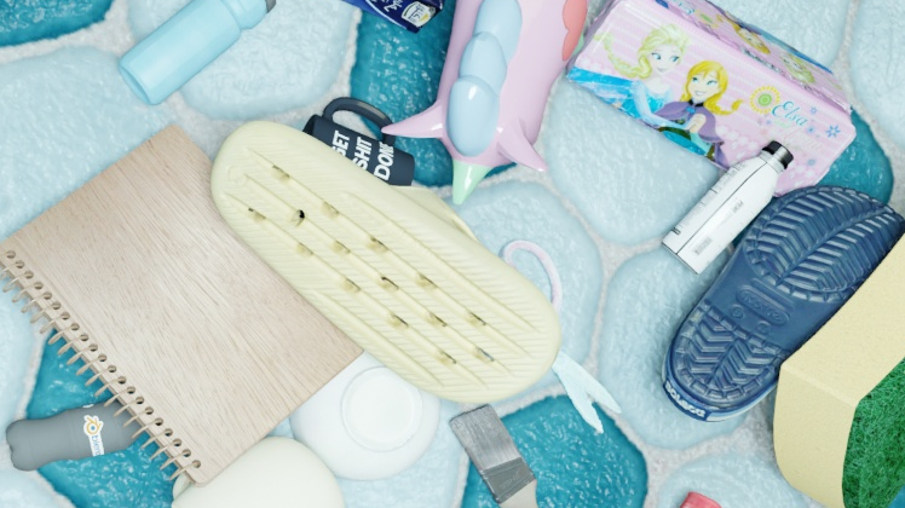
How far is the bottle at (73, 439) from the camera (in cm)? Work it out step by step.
Endpoints: (10, 454), (140, 426)
Physical size ≈ 9.2 cm
Apparent size = √((140 − 10)² + (454 − 426)²) = 133 px
Focal length ≈ 1110 px
Distance from the camera = focal length × physical size ÷ apparent size = 1110 × 9.2 ÷ 133 = 76.8 cm
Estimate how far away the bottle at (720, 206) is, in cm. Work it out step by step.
Endpoints: (785, 146), (680, 260)
Physical size ≈ 12.3 cm
Apparent size = √((785 − 680)² + (260 − 146)²) = 155 px
Distance from the camera = focal length × physical size ÷ apparent size = 1110 × 12.3 ÷ 155 = 88.1 cm
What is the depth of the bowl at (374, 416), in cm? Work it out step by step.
Endpoints: (418, 388), (336, 475)
Physical size ≈ 8.8 cm
Apparent size = √((418 − 336)² + (475 − 388)²) = 120 px
Distance from the camera = focal length × physical size ÷ apparent size = 1110 × 8.8 ÷ 120 = 81.4 cm
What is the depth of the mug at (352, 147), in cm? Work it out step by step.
Endpoints: (310, 116), (412, 182)
Physical size ≈ 8.8 cm
Apparent size = √((412 − 310)² + (182 − 116)²) = 121 px
Distance from the camera = focal length × physical size ÷ apparent size = 1110 × 8.8 ÷ 121 = 80.7 cm
